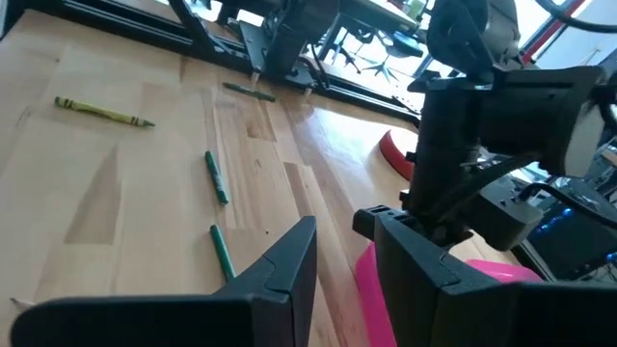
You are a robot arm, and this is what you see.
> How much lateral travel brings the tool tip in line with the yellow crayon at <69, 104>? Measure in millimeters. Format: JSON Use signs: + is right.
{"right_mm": -262}
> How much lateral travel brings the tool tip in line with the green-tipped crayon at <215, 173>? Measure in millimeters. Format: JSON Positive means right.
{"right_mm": -121}
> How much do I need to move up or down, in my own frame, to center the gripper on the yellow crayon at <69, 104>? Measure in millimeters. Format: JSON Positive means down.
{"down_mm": -12}
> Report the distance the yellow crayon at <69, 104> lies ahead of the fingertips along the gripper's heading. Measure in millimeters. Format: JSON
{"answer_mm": 225}
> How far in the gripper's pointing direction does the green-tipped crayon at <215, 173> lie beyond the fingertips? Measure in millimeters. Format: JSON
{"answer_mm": 225}
